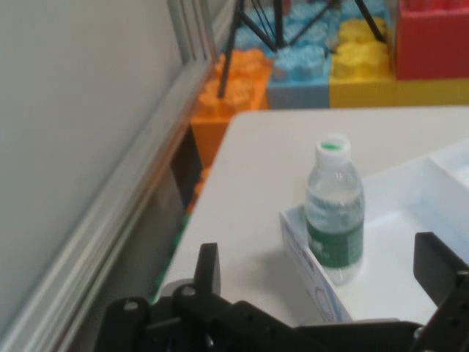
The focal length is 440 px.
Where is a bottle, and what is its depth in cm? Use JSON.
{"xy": [334, 208], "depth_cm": 42.2}
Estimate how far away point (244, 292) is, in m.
0.509
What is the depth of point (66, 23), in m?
0.681
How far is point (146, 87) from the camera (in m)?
0.933
